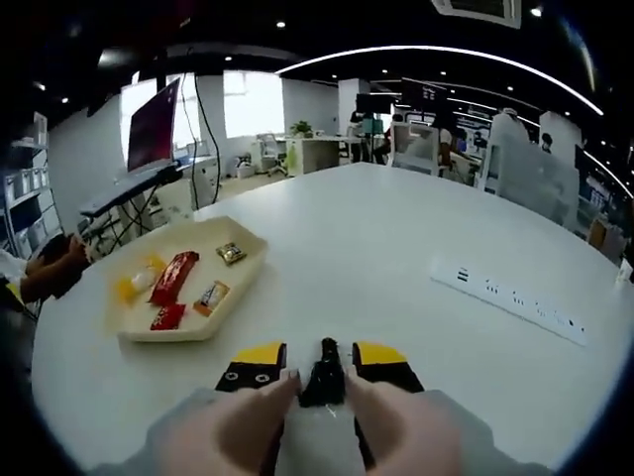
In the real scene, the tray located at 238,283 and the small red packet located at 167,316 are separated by 74 millimeters, point to point.
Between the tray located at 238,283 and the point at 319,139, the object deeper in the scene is the point at 319,139.
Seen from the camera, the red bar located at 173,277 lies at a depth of 182 millimeters.
